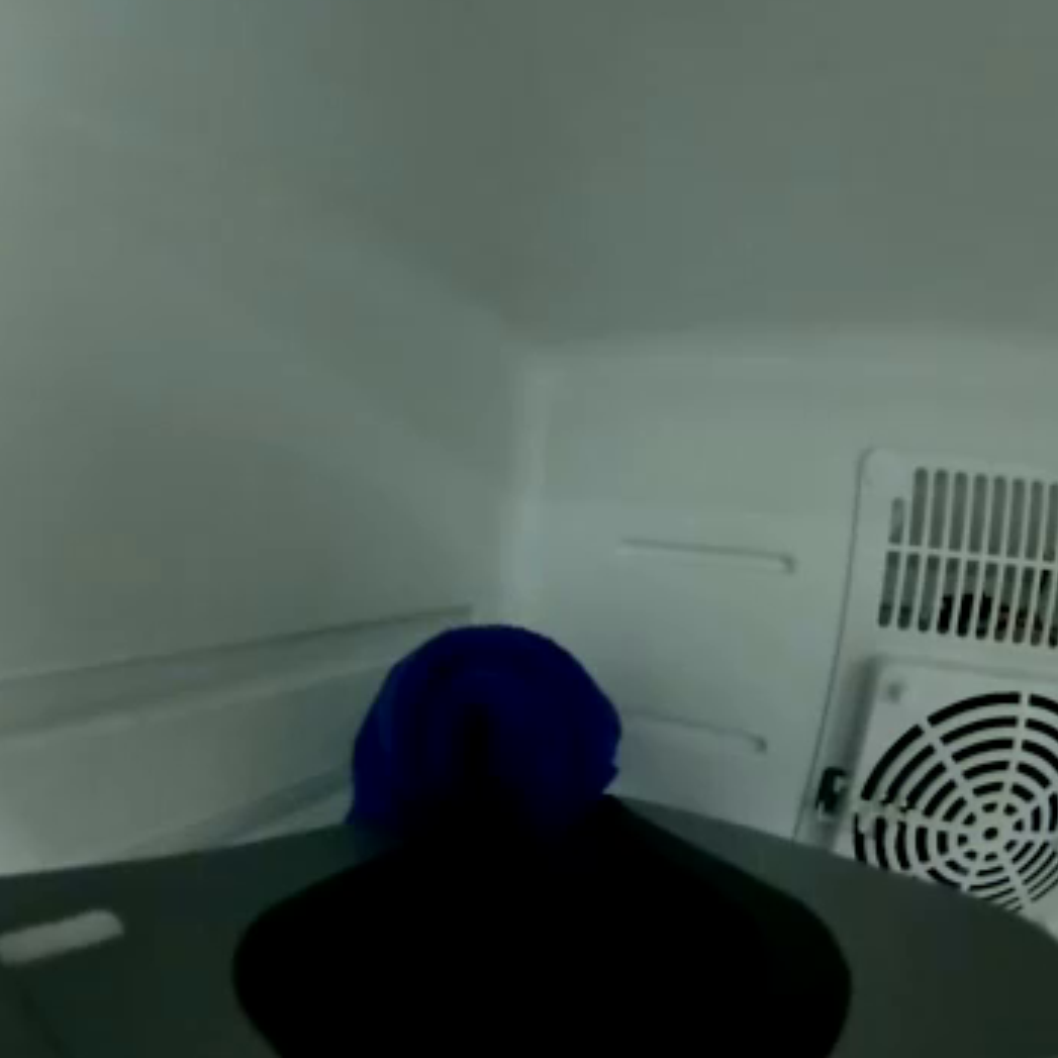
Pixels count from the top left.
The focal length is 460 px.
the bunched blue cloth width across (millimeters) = 43
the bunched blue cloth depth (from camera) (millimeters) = 98
